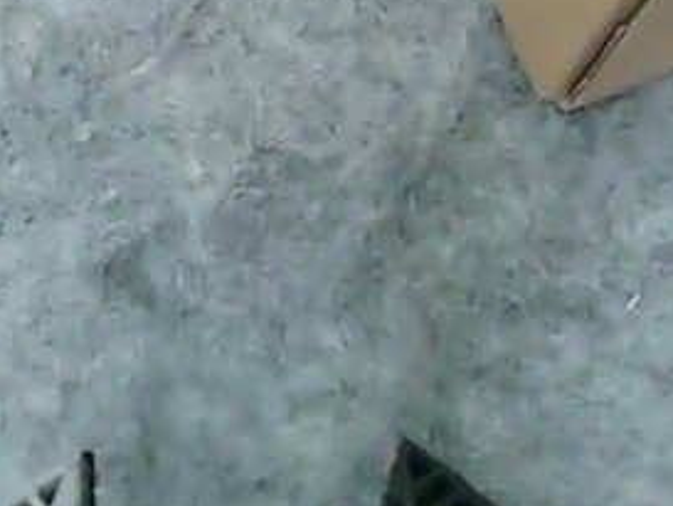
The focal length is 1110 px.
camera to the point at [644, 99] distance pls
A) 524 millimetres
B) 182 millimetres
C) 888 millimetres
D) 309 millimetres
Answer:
B
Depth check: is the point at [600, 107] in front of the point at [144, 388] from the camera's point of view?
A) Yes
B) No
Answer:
B
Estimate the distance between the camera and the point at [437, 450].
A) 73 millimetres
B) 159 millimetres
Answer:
B
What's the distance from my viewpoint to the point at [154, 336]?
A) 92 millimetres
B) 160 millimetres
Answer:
B
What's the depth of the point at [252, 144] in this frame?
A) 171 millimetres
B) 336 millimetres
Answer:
A
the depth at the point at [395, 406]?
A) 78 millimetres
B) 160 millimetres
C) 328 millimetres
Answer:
B
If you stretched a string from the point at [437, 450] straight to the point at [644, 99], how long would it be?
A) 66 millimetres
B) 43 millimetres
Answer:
A
